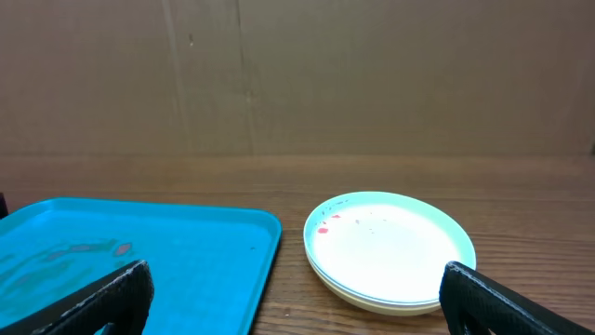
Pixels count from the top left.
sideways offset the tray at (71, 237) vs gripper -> 31 centimetres left
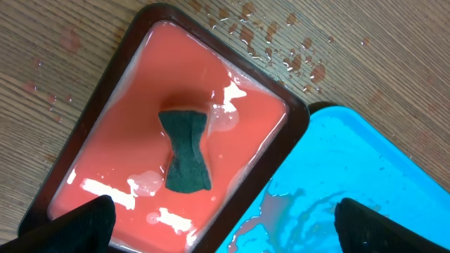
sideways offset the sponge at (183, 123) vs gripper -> 4 centimetres left
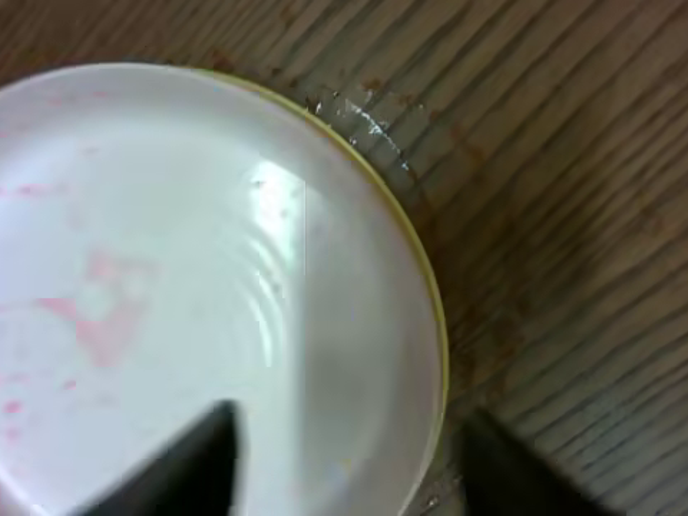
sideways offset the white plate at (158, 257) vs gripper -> 7 centimetres left
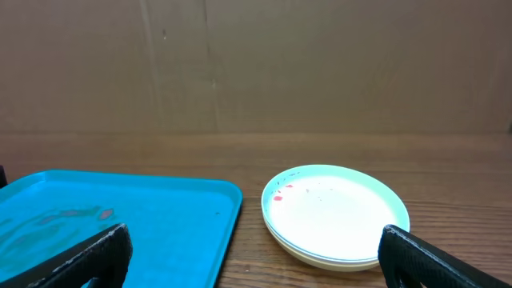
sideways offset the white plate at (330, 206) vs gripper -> 11 centimetres right
